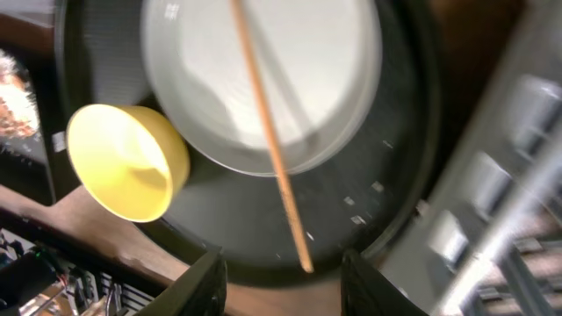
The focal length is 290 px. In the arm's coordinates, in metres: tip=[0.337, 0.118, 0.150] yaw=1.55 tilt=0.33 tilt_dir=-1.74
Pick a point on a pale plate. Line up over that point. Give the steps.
Pale plate: at (316, 80)
Where the gripper would land: (338, 139)
Offset right in the picture ≈ -0.022 m
Offset up in the picture ≈ 0.041 m
Picture right, in the arm's axes = (cos(yaw), sin(yaw)) = (cos(1.55), sin(1.55)) = (0.021, 1.000)
Picture up, in the arm's axes = (-sin(yaw), cos(yaw)) = (-1.000, 0.021)
Move = offset right × picture right + offset up × picture up = -0.022 × (0.021, 1.000) + 0.041 × (-1.000, 0.021) = (-0.041, -0.021) m
New position = tip + move = (0.337, 0.118) + (-0.041, -0.021) = (0.296, 0.097) m
Distance to move = √((-0.041)² + (-0.021)²) = 0.046 m
Lined up before the move (within 0.02 m)? 0.046 ≥ 0.02, so no
